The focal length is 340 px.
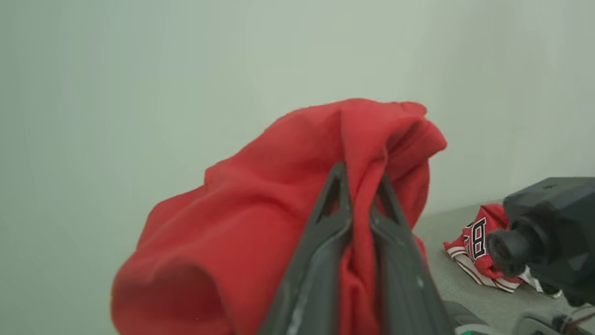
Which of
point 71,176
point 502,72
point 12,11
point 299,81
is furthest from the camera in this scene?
point 502,72

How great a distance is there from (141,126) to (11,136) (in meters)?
0.14

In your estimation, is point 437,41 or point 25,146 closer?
point 25,146

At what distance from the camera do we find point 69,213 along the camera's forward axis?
0.52m

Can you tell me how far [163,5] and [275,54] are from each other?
17.3cm

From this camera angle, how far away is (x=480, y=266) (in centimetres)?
50.2

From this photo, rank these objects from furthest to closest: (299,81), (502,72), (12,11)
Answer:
(502,72) > (299,81) > (12,11)

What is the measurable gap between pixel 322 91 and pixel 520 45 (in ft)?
2.12

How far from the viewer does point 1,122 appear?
446 mm

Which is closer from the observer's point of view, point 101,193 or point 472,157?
point 101,193

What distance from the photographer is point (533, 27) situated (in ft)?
2.70

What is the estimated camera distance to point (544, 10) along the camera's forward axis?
81.4 centimetres

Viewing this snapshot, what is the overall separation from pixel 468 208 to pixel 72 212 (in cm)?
89.6

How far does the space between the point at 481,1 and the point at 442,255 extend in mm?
601

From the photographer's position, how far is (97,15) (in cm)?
44.6

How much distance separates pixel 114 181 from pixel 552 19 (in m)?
1.16

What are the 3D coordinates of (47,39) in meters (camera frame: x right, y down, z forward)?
(-0.298, -0.154, 0.434)

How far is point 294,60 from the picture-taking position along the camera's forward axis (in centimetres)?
58.0

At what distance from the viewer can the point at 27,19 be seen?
41.9 cm

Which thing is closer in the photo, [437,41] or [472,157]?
[437,41]

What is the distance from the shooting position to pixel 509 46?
2.648ft

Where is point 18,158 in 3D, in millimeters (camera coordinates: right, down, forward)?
(-351, -12, 468)

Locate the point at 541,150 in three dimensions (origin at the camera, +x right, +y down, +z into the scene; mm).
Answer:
(849, -60, 1013)
